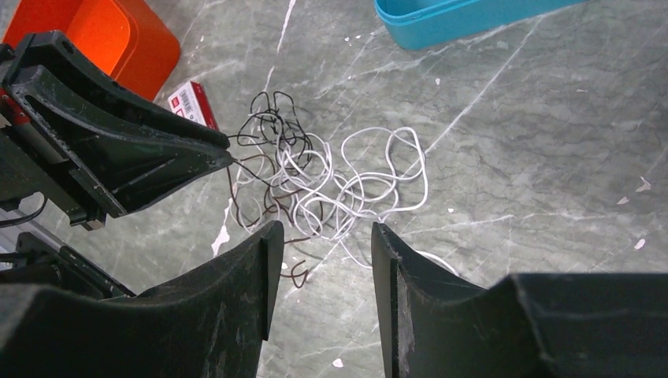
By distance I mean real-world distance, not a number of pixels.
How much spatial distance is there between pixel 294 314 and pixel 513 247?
21.3 centimetres

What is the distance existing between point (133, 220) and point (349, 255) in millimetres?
289

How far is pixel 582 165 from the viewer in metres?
0.250

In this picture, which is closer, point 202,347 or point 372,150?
point 202,347

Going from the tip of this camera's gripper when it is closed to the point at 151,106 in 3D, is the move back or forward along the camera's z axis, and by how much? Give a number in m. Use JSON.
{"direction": "forward", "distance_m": 0.079}

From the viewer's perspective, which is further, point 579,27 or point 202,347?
point 579,27

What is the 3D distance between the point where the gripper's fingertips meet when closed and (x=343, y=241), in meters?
0.175

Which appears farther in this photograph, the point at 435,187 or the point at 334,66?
the point at 334,66

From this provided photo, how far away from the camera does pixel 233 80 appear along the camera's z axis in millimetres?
363

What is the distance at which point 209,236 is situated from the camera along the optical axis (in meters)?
0.381

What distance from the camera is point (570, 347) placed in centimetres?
3.0

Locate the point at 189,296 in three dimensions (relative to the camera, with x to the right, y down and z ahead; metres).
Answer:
(-0.029, 0.021, 0.066)

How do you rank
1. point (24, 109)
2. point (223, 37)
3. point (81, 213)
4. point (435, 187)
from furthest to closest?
point (223, 37)
point (435, 187)
point (81, 213)
point (24, 109)

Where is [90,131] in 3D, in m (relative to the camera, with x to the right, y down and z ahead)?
(-0.141, -0.031, 0.192)

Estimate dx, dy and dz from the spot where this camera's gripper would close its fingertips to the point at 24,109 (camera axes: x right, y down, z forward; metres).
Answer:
(-0.149, -0.057, 0.016)

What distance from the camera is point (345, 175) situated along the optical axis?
319 millimetres

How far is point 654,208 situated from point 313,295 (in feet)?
0.916

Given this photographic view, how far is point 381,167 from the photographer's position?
0.306 meters

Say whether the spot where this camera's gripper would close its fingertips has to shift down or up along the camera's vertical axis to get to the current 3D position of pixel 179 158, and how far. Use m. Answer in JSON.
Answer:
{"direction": "up", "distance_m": 0.038}

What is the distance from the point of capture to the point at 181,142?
0.228 metres

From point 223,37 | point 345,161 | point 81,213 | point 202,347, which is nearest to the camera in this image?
point 202,347

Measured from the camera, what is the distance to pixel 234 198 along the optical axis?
0.367 metres

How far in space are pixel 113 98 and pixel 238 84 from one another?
163mm

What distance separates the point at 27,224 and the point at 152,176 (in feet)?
1.453

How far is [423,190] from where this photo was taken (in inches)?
11.53

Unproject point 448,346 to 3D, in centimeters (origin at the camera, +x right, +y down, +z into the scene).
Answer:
(1.7, 2.5, 5.4)

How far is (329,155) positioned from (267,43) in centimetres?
13.4
